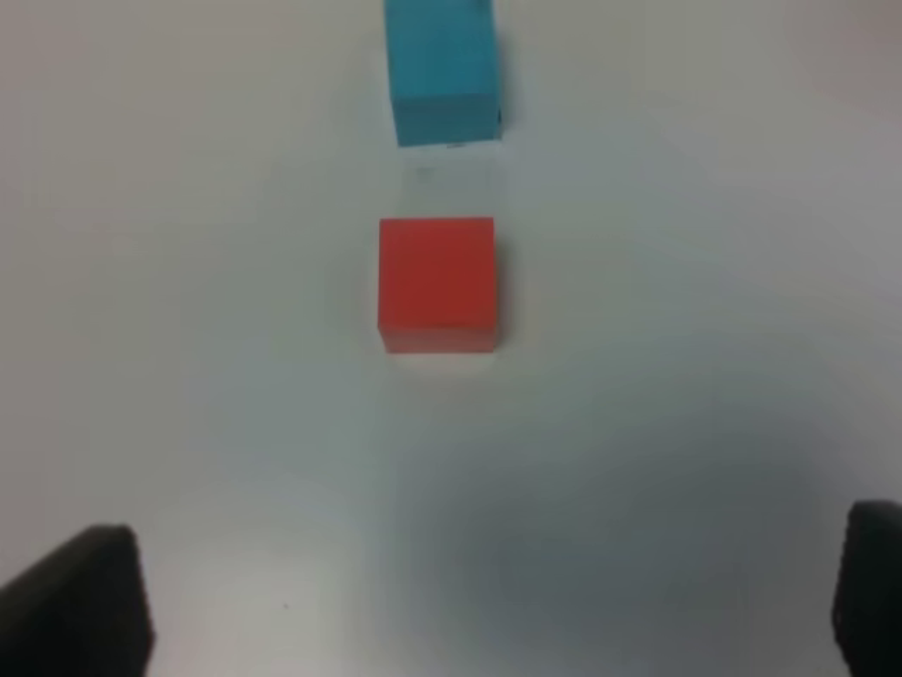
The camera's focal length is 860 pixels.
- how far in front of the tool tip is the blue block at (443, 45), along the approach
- 234 millimeters ahead.
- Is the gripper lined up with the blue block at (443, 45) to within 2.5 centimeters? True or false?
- false
